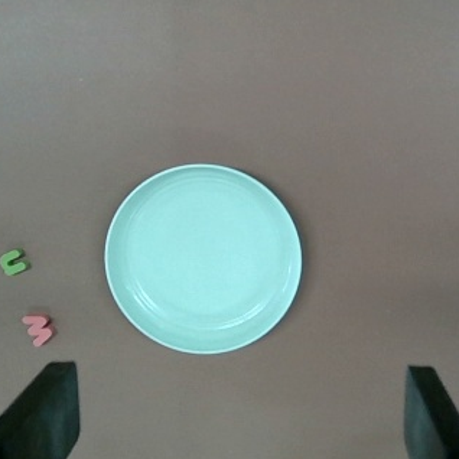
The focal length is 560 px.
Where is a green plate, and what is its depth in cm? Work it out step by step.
Location: (201, 259)
Endpoints: (104, 259), (302, 259)
Size in pixels = 302 − 104 = 198 px
Actual size ≈ 20.0 cm
Distance from the camera = focal length × actual size ÷ size in pixels = 560 × 20.0 ÷ 198 = 56.6 cm
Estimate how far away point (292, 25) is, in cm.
55.4
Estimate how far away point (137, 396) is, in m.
0.61
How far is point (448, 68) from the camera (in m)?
0.56
